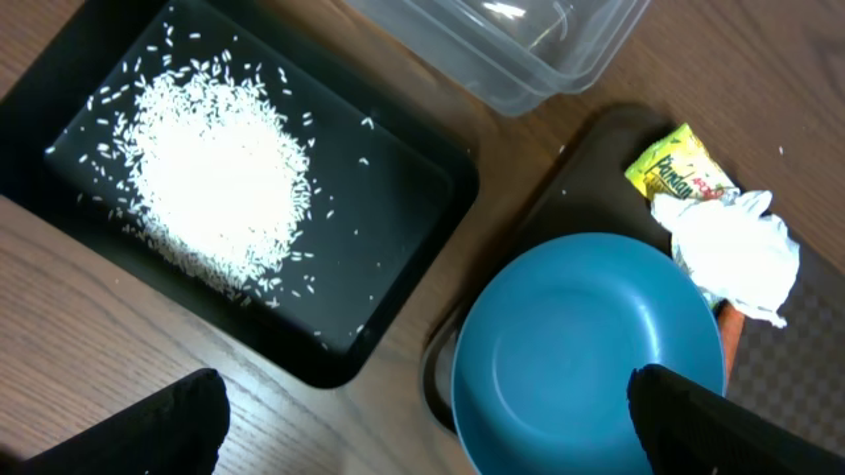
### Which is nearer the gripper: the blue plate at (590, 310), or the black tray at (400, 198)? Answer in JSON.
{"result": "black tray"}

